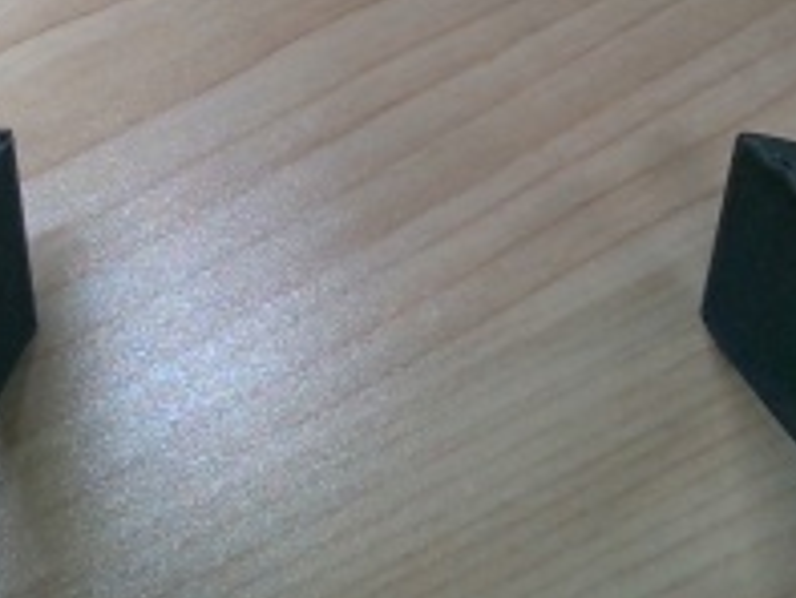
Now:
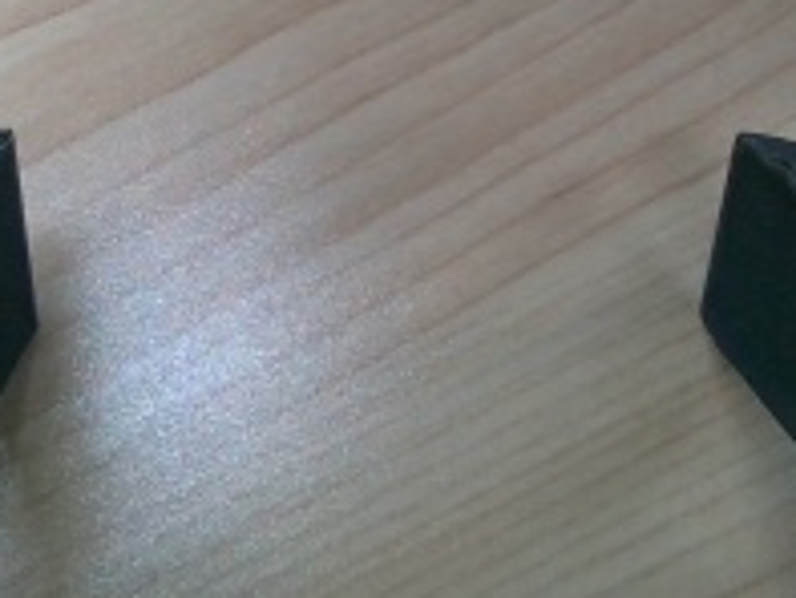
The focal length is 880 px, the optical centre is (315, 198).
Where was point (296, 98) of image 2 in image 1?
[323, 103]
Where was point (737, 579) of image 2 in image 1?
[764, 594]
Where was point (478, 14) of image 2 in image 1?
[506, 20]
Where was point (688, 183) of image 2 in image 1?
[714, 194]
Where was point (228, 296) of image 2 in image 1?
[254, 302]
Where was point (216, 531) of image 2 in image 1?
[241, 537]
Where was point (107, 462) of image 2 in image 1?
[130, 467]
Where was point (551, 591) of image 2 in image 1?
out of view
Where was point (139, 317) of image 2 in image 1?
[165, 321]
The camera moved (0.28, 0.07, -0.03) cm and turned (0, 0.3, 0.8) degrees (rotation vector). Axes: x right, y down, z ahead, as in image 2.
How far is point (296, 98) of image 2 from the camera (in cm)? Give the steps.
Same point in image 1: (323, 103)
Lens distortion: small
Corrected for the turn = (323, 103) rotated by (0, -0.3, -0.8) degrees = (317, 103)
Parallax in x = 317 - 296 = 21 px
Pixels from centre = 317 - 315 = 2 px
Depth = (focal length · move right - pixels from centre · move ahead) / parallax = (880 · 0.28 - 2 · (-0.03)) / 21 = (246.4 - (-0.06)) / 21 = 246.46 / 21 = 11.7 cm
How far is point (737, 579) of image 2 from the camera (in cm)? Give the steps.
Same point in image 1: (764, 594)
Lens distortion: small
Corrected for the turn = (764, 594) rotated by (0, -0.3, -0.8) degrees = (764, 587)
Parallax in x = 764 - 737 = 27 px
Pixels from centre = 764 - 315 = 449 px
Depth = (focal length · move right - pixels from centre · move ahead) / parallax = (880 · 0.28 - 449 · (-0.03)) / 27 = (246.4 - (-13.47)) / 27 = 259.87 / 27 = 9.6 cm
